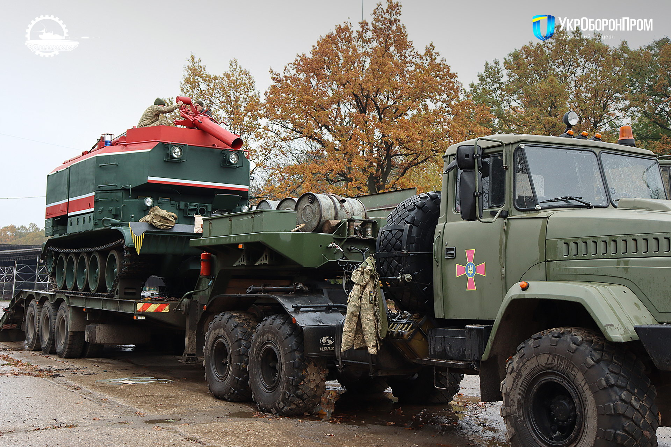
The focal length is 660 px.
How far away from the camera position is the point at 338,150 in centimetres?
2120

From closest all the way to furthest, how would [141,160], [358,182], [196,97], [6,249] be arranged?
1. [141,160]
2. [358,182]
3. [196,97]
4. [6,249]

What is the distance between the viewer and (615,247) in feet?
15.3

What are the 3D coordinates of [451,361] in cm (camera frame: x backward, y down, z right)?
(-572, 121, 101)

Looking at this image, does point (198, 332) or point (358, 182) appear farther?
point (358, 182)

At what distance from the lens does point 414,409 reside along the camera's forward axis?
775 centimetres

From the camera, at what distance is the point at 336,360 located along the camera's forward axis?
279 inches

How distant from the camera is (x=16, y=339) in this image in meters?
15.8

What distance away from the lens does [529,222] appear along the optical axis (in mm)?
5145

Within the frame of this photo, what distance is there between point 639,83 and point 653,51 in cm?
332

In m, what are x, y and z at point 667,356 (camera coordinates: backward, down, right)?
(-4.14, 0.84, 2.10)

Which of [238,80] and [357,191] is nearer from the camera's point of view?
[357,191]

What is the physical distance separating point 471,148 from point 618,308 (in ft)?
5.96

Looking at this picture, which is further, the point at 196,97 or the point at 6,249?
the point at 6,249

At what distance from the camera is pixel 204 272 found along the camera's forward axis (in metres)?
9.36

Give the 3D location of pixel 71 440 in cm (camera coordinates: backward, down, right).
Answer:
(-557, 185, -224)

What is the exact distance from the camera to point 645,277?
14.7 feet

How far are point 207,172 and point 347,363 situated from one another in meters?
5.85

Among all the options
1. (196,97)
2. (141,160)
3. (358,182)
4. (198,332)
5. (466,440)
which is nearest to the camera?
(466,440)

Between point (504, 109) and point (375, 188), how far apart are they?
12.8 meters

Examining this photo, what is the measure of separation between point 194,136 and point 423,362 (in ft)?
23.8

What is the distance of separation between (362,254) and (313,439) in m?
2.51

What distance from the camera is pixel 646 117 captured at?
26172mm
